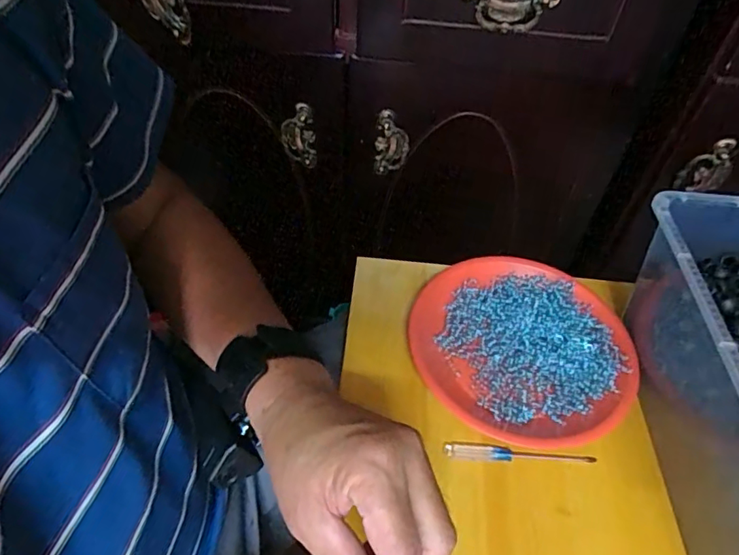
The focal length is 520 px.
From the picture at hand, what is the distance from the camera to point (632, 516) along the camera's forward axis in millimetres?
388

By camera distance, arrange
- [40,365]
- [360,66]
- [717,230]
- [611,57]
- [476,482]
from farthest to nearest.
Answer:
[360,66]
[611,57]
[717,230]
[476,482]
[40,365]

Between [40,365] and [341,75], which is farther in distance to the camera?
[341,75]

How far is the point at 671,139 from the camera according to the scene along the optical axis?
1.844ft

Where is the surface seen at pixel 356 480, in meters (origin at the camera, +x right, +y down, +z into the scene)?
(-0.006, 0.100, 0.255)

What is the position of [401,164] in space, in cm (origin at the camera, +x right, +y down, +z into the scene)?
(4.1, -14.4, 65.9)

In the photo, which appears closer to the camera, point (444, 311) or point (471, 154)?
point (444, 311)

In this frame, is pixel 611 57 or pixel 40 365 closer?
pixel 40 365

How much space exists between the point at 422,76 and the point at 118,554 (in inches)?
20.21

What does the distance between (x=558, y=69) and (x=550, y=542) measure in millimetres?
443

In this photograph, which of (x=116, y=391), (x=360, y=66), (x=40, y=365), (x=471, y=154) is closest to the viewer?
(x=40, y=365)

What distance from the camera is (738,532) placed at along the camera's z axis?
0.316 meters

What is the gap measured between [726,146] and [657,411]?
0.308 metres

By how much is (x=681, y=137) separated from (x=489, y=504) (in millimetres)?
438

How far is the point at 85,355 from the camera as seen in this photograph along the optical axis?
0.877 ft

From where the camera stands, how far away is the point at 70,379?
0.849ft

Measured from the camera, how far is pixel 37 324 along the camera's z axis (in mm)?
235

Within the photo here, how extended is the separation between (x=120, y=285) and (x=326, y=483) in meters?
0.159

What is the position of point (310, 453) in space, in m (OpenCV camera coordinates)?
(-0.031, 0.092, 0.269)

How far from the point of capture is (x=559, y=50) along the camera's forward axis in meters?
0.523

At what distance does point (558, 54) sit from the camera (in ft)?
1.726

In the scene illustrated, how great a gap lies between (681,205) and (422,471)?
0.323 m

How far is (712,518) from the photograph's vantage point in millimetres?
341
